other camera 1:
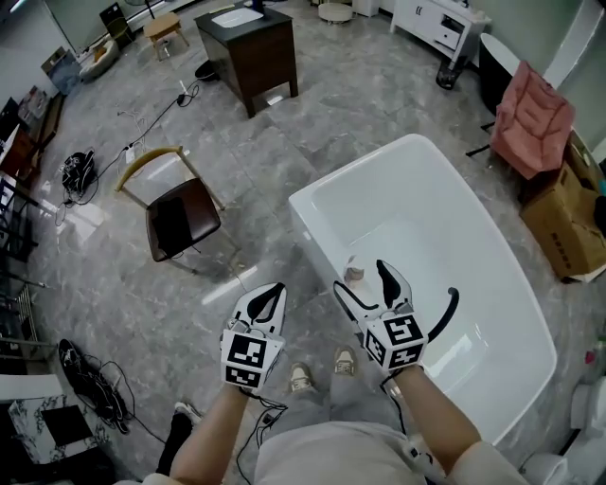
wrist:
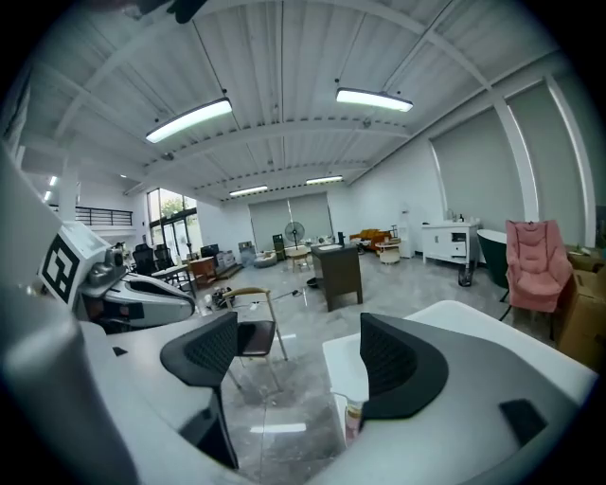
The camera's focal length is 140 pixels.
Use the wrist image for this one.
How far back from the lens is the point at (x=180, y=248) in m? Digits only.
5.49
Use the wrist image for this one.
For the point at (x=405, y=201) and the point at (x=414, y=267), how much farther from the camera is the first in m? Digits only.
0.75
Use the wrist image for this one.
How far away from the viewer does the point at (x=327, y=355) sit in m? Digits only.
0.50
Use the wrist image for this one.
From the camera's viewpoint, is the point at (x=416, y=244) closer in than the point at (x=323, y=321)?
no
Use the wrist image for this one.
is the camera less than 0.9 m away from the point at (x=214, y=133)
no
